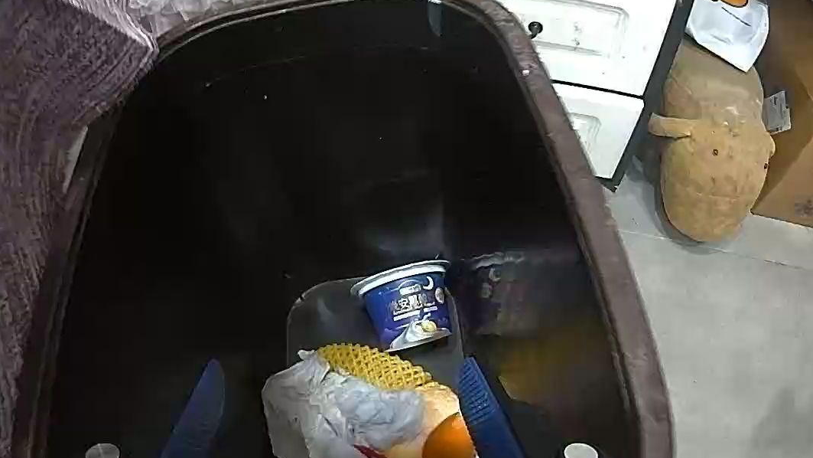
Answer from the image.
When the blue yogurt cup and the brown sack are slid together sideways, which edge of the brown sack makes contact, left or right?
left
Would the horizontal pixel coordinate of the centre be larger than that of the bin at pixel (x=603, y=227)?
no
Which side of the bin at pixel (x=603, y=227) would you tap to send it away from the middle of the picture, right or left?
left
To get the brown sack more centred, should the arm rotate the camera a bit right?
yes
